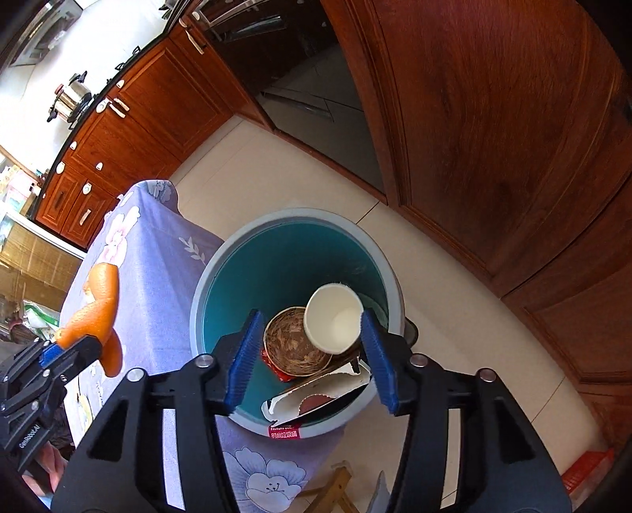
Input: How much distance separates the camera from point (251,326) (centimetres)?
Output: 9.9 centimetres
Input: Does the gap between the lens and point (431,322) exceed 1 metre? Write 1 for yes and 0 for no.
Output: 0
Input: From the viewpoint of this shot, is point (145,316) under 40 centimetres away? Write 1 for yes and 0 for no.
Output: 1
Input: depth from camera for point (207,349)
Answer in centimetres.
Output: 25.2 centimetres
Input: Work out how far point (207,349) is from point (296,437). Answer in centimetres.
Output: 14.8 centimetres
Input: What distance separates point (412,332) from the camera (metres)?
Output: 0.500 metres
